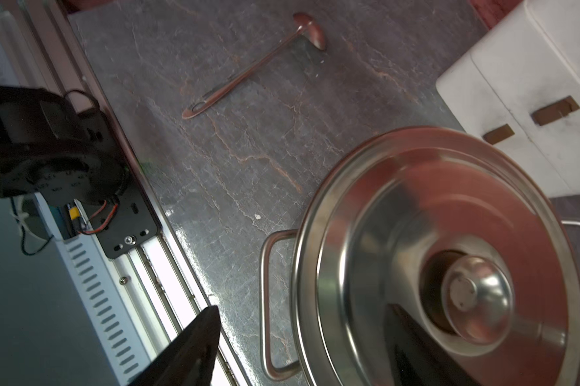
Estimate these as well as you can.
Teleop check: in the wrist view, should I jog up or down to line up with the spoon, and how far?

In the gripper's frame, the spoon sits relative to its pointing line, up or down, at 6.0 in up.

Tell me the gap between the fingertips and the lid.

Distance from the fingertips to the lid: 5.9 in.

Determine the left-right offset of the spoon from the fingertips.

I need to move sideways to line up with the spoon, and the move is 0.5 in to the right.

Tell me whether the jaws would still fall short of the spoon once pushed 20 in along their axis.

no

